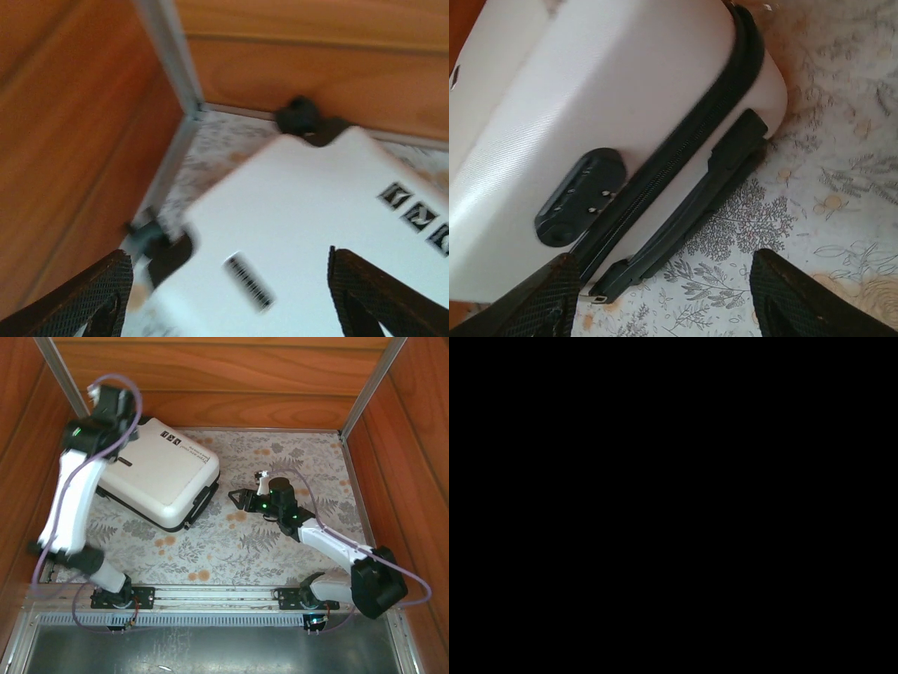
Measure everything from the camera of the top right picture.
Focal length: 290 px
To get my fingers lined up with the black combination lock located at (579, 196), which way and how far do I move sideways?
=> Left by 5.2 centimeters.
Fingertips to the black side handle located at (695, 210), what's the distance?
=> Approximately 14.2 centimeters.
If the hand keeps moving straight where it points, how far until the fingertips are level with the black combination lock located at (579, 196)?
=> Approximately 8.3 centimeters.
